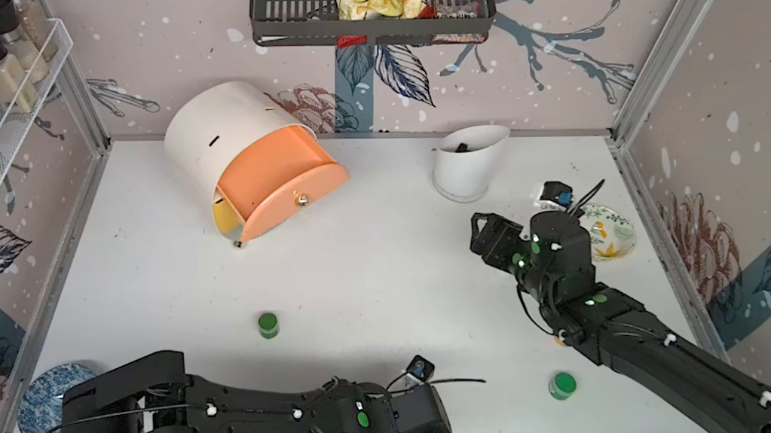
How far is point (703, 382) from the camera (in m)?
0.50
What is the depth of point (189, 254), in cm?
104.4
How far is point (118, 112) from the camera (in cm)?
121.6
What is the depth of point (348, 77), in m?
1.18
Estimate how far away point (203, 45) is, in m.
1.10
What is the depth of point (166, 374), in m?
0.46
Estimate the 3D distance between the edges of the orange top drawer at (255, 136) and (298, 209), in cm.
13.8
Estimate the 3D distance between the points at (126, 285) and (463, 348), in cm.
63.6
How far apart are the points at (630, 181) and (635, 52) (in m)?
0.27
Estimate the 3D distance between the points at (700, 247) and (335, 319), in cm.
69.5
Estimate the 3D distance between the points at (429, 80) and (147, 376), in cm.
90.0
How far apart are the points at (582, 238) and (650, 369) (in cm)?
15.4
